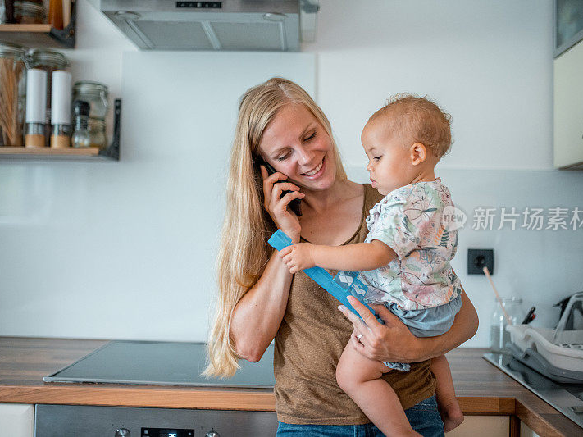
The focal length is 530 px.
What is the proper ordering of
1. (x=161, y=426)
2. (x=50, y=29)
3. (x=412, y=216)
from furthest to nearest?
(x=50, y=29) → (x=161, y=426) → (x=412, y=216)

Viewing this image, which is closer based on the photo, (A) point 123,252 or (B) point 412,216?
(B) point 412,216

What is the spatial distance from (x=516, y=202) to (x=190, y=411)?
1.29 m

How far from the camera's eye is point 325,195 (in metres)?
1.25

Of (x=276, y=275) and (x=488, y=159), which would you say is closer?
(x=276, y=275)

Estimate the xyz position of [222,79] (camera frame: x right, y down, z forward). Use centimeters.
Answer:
(-25, -50, 190)

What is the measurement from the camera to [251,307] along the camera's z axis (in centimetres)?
114

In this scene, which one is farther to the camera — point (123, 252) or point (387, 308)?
point (123, 252)

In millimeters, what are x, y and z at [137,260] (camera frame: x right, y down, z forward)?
(-558, 151, 1921)

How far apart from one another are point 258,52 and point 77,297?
43.3 inches

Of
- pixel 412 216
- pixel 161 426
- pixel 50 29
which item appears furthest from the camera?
pixel 50 29

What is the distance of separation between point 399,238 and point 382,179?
136 millimetres

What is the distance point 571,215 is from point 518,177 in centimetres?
23

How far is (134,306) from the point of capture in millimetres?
1916

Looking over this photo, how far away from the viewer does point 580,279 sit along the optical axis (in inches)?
72.9

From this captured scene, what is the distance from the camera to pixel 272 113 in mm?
1133

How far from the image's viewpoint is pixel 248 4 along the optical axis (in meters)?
1.47

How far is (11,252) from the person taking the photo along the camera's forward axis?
194 cm

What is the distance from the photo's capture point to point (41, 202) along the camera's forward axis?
1933 mm

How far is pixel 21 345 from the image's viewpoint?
1.79 m

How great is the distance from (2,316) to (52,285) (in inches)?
8.4

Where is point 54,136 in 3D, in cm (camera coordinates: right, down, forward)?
(-77, -27, 173)

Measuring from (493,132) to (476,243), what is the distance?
40cm
